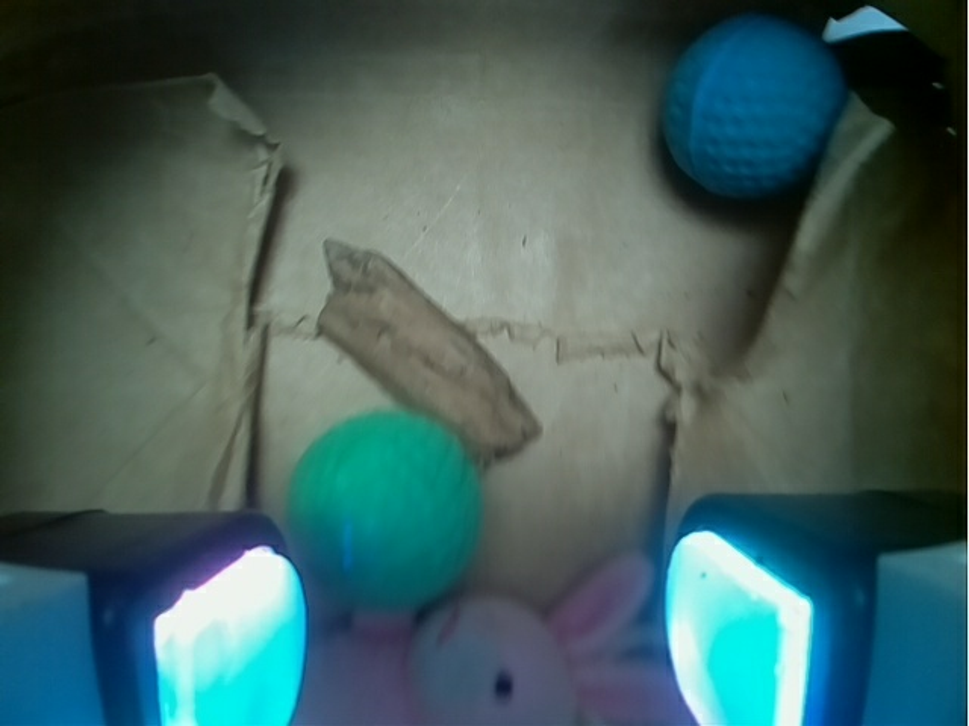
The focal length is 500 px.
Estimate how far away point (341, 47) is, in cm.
12.1
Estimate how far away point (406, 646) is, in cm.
9.8
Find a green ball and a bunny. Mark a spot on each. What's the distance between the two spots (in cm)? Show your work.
Green ball: at (385, 492), depth ≈ 8.5 cm
Bunny: at (482, 661), depth ≈ 9.1 cm
Difference across the image ≈ 3.7 cm
Depth difference = 9.1 − 8.5 = 0.6 cm
Straight-line distance = √(difference across the image² + depth difference²) = √(3.7² + 0.6²) = 3.7 cm
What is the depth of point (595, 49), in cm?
12.4
